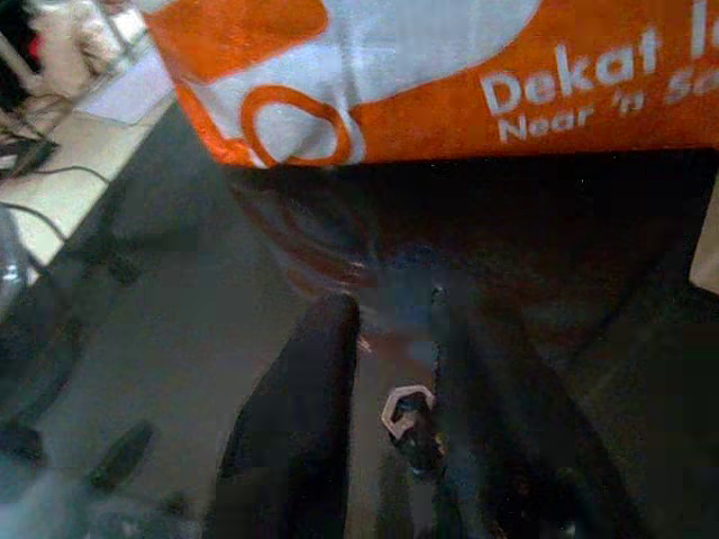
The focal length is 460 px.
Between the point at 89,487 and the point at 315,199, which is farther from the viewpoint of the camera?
the point at 315,199

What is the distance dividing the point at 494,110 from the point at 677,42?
0.056m

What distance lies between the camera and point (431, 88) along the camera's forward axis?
164 mm

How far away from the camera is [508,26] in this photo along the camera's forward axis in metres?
0.141

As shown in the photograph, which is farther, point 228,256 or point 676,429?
point 228,256

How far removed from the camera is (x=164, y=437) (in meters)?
0.172

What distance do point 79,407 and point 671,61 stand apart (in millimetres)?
250

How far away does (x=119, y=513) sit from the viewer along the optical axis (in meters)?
0.159

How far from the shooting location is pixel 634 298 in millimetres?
169

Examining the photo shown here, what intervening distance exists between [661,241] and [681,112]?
49mm

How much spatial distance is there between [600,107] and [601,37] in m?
0.027

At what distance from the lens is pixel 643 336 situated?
6.32 inches

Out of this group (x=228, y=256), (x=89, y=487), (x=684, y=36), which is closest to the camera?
(x=684, y=36)

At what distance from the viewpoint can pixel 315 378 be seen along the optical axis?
6.8 cm

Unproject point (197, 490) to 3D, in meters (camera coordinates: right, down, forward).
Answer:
(-0.058, 0.080, 0.159)

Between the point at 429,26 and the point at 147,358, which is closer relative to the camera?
the point at 429,26

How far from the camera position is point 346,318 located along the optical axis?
83mm

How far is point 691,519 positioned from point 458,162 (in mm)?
158

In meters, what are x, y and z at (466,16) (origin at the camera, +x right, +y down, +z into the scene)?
(0.033, -0.078, 0.141)

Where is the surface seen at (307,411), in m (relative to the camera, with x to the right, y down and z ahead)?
(-0.007, 0.021, 0.063)

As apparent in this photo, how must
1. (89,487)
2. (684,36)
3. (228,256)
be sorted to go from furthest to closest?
1. (228,256)
2. (89,487)
3. (684,36)

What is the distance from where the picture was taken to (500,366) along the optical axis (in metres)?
0.067
